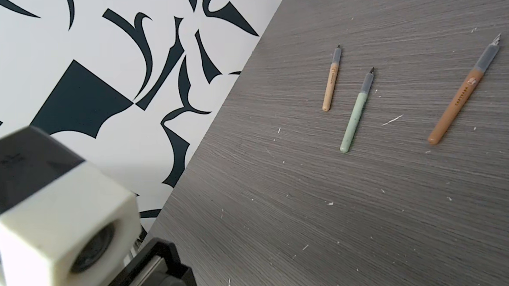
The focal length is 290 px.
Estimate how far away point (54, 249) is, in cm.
7.3
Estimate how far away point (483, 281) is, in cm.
22.2
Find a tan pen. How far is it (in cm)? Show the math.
Position in the image: (488, 54)
Opposite edges: (431, 143), (500, 37)
Size in the image = √((500 − 431)² + (143 − 37)²) = 126 px
True size ≈ 12.2 cm
Depth = focal length × true size / size in the image = 290 × 12.2 / 126 = 28.1 cm
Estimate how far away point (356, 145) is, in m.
0.36
